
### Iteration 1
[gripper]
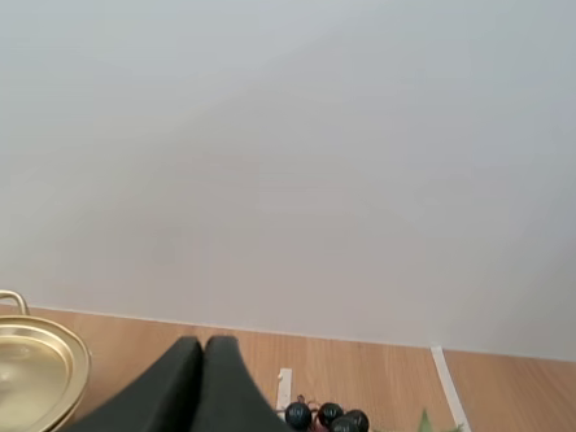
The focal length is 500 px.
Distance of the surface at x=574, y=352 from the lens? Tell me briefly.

Depth: 57.7 centimeters.


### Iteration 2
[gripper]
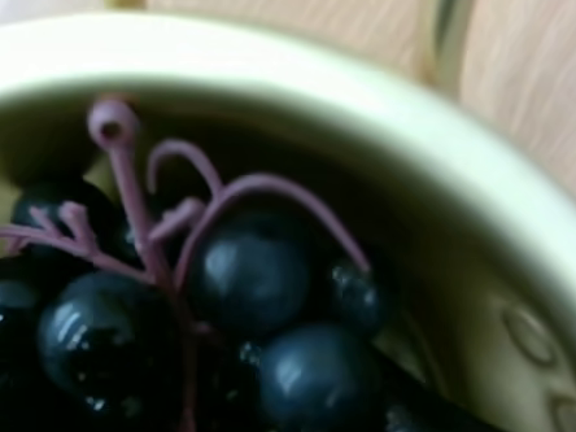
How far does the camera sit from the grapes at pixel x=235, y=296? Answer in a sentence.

The grapes at pixel x=235, y=296 sit about 7.9 centimeters away.

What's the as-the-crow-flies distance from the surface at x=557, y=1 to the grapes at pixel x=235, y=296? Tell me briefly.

Looks like 12.3 centimeters.

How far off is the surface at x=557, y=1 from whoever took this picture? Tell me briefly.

Maybe 13.9 centimeters.

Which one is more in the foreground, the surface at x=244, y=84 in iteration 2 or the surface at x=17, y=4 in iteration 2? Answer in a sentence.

The nearer one is the surface at x=244, y=84 in iteration 2.

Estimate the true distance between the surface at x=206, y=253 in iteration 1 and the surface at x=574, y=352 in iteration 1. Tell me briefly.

approx 42.6 centimeters


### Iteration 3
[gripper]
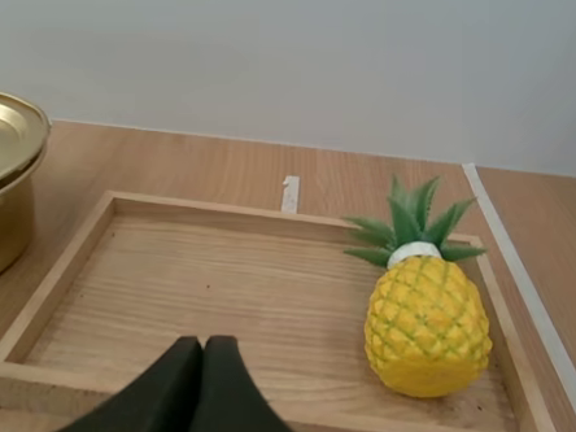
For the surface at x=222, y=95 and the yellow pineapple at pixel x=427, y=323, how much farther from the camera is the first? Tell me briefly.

Estimated 24.0 centimeters.

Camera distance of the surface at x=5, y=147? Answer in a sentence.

It's roughly 29.2 centimeters from the lens.

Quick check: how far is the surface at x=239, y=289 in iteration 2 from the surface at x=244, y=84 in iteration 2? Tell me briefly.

roughly 3.1 centimeters

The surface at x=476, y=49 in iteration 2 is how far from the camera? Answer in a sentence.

The surface at x=476, y=49 in iteration 2 sits about 13.9 centimeters away.

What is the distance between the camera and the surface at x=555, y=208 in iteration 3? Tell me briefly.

Close to 43.9 centimeters.

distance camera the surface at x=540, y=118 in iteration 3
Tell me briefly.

Roughly 46.0 centimeters from the viewpoint.

